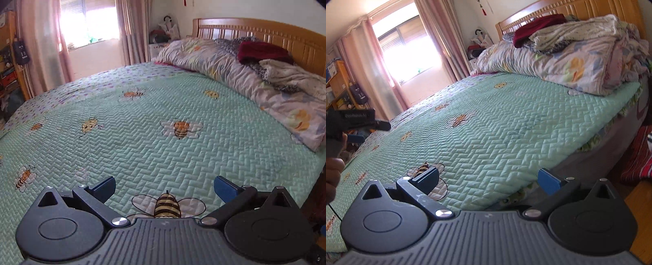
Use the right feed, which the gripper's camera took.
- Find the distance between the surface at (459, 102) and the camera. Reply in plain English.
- The distance from the camera to the surface at (459, 102) is 32.9 inches.
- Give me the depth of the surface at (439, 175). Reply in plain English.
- The surface at (439, 175) sits 13.1 inches from the camera.
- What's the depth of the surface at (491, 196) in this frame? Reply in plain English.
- The range from the camera to the surface at (491, 196) is 9.4 inches.
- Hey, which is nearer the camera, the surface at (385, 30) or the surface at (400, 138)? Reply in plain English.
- Of the surface at (400, 138) and the surface at (385, 30), the one nearer the lens is the surface at (400, 138).
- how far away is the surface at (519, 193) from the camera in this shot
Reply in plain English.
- The camera is separated from the surface at (519, 193) by 9.7 inches.
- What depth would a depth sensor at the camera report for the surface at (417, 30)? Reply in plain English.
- From where the picture was taken, the surface at (417, 30) is about 97.1 inches away.
